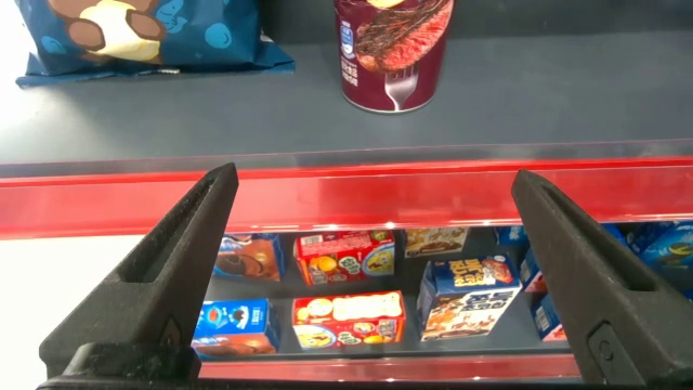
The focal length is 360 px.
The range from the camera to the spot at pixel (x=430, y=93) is 22.4 cm.
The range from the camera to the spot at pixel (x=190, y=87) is 24.4 cm.
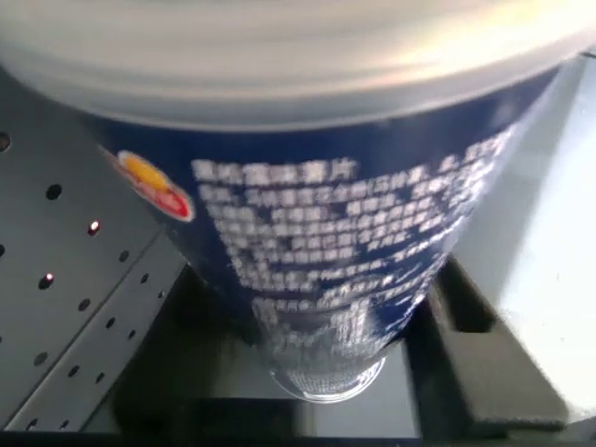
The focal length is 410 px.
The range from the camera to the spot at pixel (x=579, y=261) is 23.0 cm.
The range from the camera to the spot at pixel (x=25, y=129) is 10.6 cm.
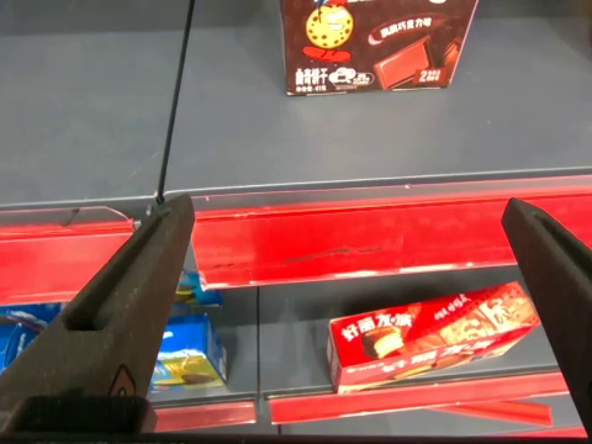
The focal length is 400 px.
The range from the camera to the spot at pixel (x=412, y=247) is 18.5 cm.
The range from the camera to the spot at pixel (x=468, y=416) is 52.0 cm.
